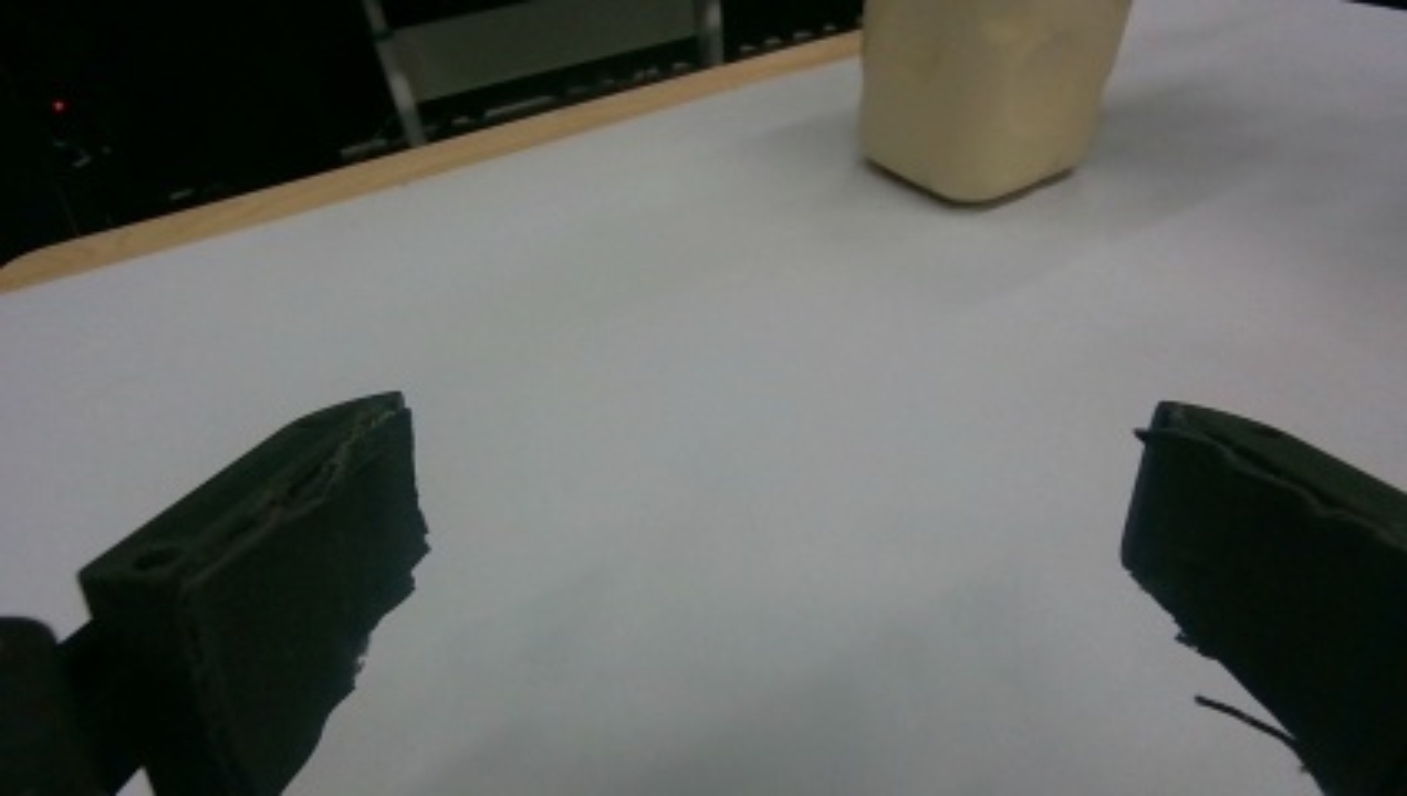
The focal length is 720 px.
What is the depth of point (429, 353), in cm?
25.9
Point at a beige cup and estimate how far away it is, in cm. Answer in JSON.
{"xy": [990, 71], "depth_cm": 26.6}
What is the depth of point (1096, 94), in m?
0.30
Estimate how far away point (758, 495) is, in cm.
20.0
